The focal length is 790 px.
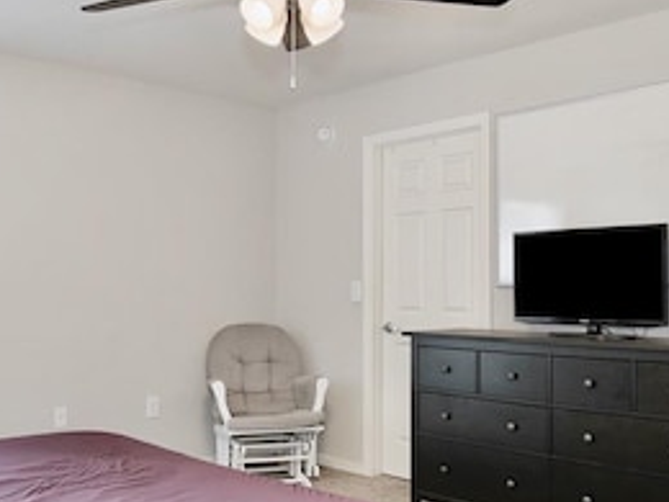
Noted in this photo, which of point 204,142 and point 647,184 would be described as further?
point 204,142

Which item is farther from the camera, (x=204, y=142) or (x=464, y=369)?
(x=204, y=142)

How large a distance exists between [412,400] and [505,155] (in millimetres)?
1422

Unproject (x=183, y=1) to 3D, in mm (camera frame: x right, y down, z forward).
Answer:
(-681, -1109, 3526)

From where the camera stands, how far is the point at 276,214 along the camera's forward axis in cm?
564

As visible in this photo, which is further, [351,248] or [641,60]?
[351,248]

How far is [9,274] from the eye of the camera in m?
4.23

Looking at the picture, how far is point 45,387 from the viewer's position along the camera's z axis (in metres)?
4.34

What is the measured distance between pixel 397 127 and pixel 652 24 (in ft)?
5.00

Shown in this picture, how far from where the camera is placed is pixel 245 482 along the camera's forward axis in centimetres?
253

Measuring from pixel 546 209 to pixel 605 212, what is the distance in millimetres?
312

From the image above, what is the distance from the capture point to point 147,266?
4.87 metres

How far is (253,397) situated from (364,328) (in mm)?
830

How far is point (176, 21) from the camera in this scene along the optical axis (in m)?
3.79

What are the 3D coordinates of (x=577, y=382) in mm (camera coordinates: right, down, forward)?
(1040, 573, 3535)

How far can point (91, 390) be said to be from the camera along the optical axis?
4.55 m

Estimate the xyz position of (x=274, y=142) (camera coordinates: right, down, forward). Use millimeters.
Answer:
(-447, -762, 5647)

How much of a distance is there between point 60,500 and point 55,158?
8.75ft

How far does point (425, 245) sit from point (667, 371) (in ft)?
5.99

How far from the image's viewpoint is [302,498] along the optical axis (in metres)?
2.37

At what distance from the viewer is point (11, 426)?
419cm
